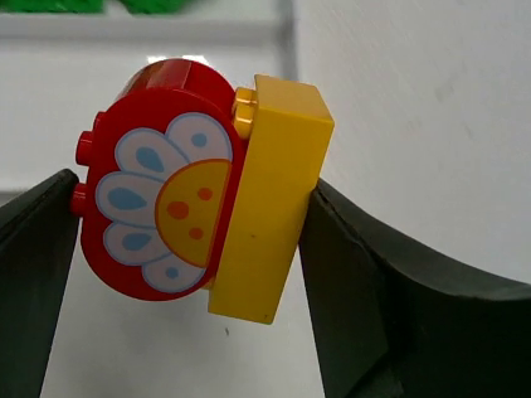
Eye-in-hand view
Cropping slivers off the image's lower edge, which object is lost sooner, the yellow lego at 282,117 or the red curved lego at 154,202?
the red curved lego
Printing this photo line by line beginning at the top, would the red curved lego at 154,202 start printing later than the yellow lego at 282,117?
yes
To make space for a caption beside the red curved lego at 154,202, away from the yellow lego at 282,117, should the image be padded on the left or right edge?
left
